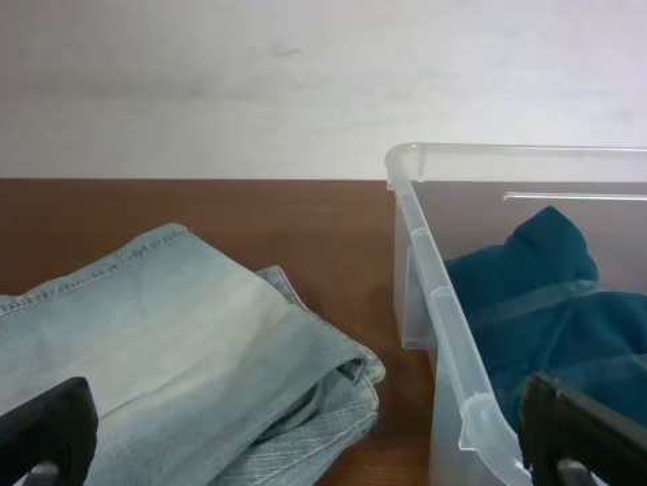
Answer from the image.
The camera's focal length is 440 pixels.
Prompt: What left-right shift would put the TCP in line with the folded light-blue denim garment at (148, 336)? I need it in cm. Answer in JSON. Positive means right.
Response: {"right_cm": -11.5}

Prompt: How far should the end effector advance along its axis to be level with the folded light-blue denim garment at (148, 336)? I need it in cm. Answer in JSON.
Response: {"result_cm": 17.8}

